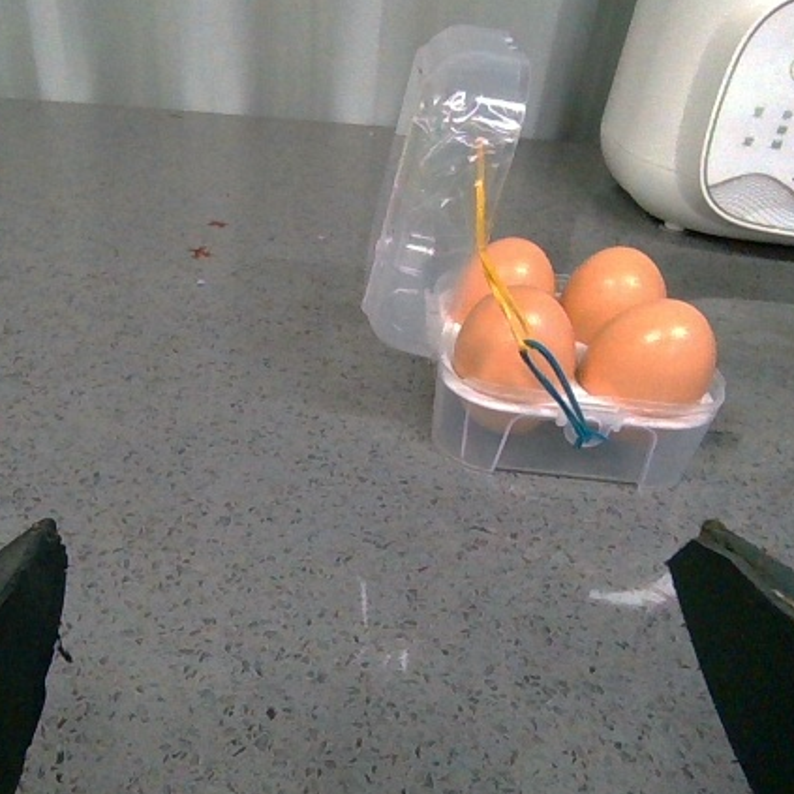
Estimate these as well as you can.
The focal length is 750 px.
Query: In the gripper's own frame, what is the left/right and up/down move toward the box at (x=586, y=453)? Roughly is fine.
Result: 0.09 metres to the right, 0.08 metres down
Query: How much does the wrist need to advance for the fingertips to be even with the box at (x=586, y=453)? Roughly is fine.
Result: 0.14 metres
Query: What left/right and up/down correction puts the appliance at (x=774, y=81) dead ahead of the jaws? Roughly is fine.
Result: 0.25 metres to the right, 0.01 metres up
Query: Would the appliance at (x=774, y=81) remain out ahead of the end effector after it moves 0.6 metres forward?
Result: no
